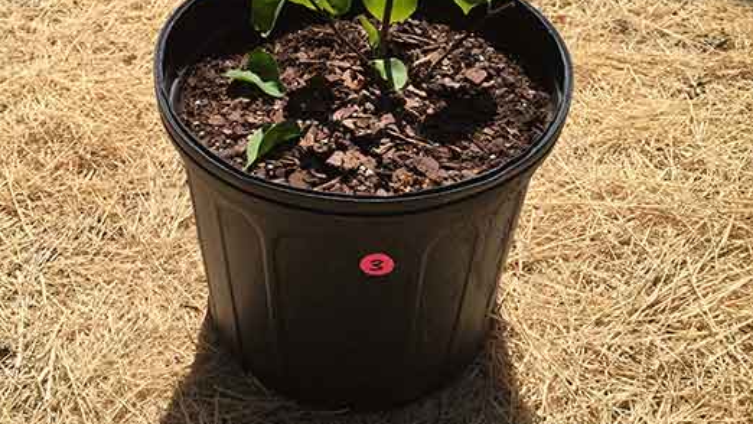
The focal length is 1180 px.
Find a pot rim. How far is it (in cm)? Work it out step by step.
Position in the image: (357, 199)
Endpoints: (160, 116), (558, 133)
Apparent span = √((558 − 160)² + (133 − 116)²) = 398 px
True span ≈ 22.3 cm
Distance = focal length × true span ÷ apparent span = 1180 × 22.3 ÷ 398 = 66.1 cm
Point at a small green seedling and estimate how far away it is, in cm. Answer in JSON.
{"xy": [336, 0], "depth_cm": 72.8}
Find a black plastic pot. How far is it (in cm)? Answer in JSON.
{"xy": [354, 251], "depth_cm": 69.6}
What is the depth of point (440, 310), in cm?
76.6
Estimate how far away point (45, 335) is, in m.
0.877
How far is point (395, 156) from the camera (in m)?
0.733
